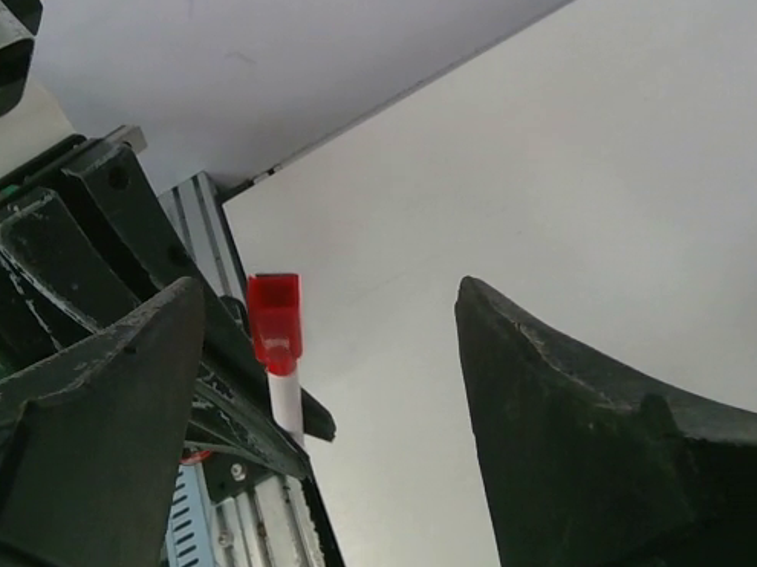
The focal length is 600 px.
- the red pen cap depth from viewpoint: 15.1 cm
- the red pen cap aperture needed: 1.2 cm
